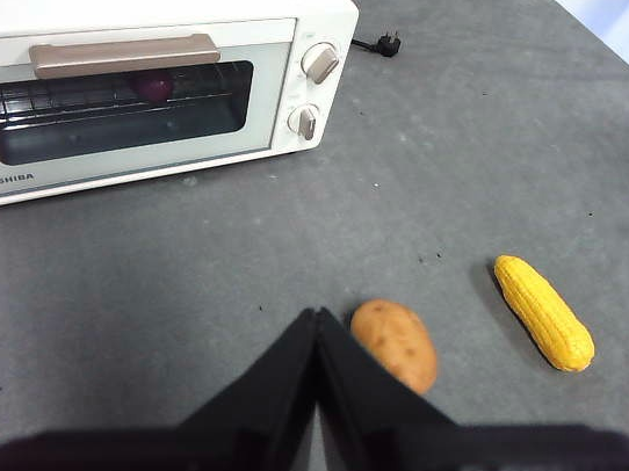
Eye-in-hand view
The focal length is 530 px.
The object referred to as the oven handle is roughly 0.132 metres long.
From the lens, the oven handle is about 0.367 metres away.
